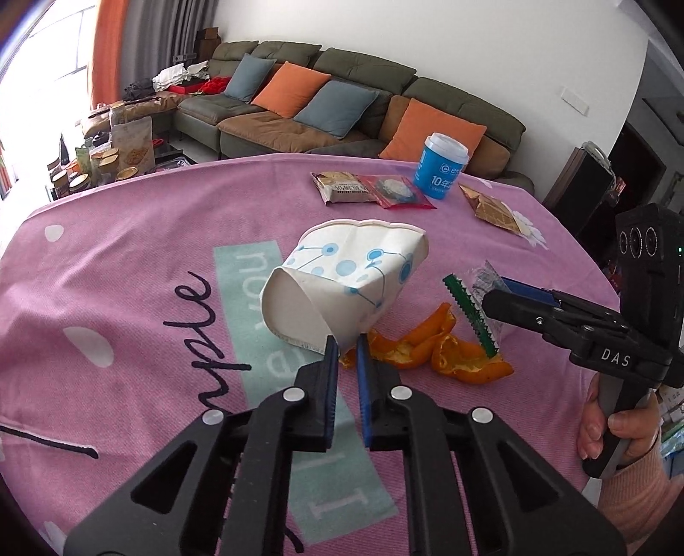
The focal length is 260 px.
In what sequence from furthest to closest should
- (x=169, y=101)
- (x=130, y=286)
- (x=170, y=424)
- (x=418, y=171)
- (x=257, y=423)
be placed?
(x=169, y=101) > (x=418, y=171) > (x=130, y=286) > (x=170, y=424) > (x=257, y=423)

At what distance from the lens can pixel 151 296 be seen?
4.99 inches

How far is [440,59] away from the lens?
3.612 ft

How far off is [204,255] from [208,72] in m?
2.813

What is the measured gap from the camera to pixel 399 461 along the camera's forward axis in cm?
10.5

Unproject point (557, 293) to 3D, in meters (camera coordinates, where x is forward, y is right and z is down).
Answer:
(0.155, 0.164, 0.013)

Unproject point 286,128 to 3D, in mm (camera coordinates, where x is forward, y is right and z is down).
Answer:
(1200, -310, -771)

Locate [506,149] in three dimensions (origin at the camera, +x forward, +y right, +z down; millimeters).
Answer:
(1012, 796, -622)

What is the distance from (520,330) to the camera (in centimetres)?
18.6

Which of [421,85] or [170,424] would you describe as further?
[421,85]

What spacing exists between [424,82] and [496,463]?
1.654 metres

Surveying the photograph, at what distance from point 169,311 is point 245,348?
0.051 metres

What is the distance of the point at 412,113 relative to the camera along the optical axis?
1.113 metres

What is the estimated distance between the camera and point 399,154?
1.163m

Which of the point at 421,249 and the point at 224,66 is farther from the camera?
the point at 224,66

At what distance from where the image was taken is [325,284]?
0.108 metres

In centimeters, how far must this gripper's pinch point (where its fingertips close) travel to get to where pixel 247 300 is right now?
6.3

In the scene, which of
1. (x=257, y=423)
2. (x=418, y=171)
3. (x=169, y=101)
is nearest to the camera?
(x=257, y=423)

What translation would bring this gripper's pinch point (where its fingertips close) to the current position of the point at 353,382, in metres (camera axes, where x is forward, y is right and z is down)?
(-0.001, 0.005, 0.021)

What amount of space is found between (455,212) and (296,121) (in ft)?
4.506

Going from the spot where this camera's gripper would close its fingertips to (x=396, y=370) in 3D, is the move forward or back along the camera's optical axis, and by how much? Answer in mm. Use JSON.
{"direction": "back", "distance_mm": 40}

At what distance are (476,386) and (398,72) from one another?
1.648 metres

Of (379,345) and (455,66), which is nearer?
(379,345)

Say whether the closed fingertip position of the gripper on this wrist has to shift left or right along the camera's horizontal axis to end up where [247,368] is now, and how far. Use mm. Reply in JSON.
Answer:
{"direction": "left", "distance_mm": 49}

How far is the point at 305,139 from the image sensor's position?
1133mm

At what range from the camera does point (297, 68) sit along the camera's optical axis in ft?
4.177

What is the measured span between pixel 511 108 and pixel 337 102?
3.354ft
